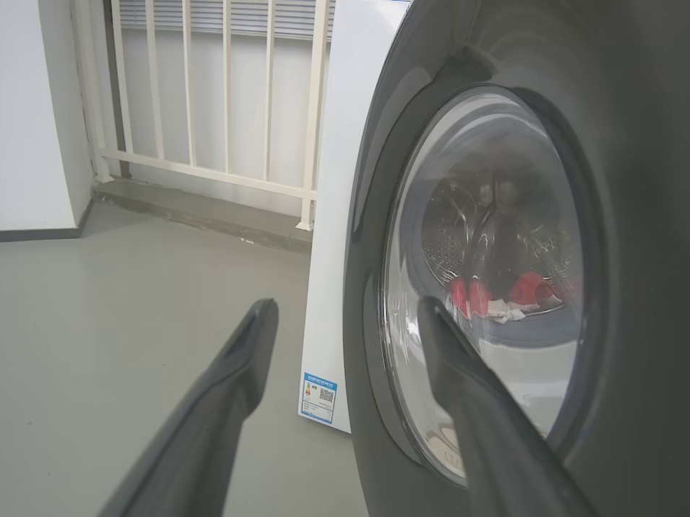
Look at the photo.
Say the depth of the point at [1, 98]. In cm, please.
Looks like 110.0 centimetres.
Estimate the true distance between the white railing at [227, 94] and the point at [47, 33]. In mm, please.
I'd say 620 millimetres.
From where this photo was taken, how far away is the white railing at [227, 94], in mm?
Maybe 1217 millimetres.
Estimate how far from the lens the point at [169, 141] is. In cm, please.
Around 136.5 centimetres.
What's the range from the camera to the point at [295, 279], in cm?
I'd say 116.7 centimetres.
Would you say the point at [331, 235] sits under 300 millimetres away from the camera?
nope
